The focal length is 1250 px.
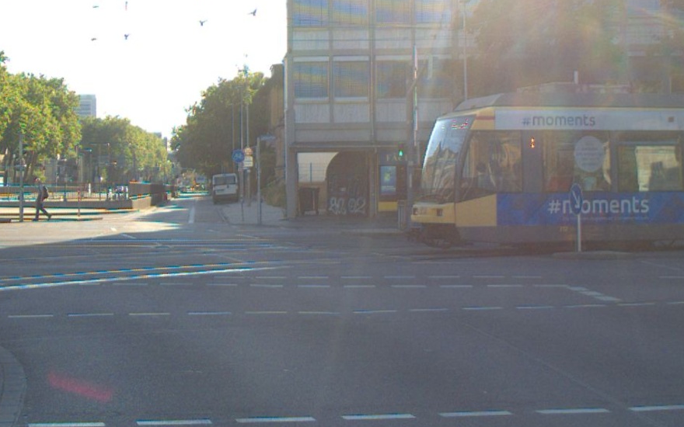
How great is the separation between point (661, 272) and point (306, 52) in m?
35.8

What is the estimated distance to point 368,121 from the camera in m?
55.5

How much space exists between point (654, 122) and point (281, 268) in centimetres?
984

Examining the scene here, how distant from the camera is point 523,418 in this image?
8.42 meters

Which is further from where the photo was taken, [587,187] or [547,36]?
[547,36]

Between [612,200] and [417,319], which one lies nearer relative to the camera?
[417,319]

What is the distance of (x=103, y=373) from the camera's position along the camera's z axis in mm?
9936

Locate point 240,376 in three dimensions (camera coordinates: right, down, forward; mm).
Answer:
(-811, 1246, 10050)

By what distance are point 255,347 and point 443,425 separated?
12.6ft

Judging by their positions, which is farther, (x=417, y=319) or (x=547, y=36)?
(x=547, y=36)

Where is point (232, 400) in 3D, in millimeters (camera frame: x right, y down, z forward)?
(-779, 1270, 8908)

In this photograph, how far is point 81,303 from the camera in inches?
619

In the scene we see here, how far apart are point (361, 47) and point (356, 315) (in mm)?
41326

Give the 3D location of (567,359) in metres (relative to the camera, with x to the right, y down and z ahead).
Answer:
(1.96, 1.22, 11.33)

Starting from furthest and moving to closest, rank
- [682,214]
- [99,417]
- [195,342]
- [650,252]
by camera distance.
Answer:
[682,214] > [650,252] > [195,342] > [99,417]

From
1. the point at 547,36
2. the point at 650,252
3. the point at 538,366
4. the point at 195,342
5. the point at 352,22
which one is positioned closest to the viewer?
the point at 538,366

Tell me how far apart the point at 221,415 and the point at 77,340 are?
4.19 metres

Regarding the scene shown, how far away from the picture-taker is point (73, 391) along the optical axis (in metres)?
9.12

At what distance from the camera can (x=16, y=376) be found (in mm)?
9792

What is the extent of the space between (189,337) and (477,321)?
3.53 meters

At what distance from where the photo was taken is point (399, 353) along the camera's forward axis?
1155cm

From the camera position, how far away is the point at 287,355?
11338mm

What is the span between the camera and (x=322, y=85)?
55.3 meters
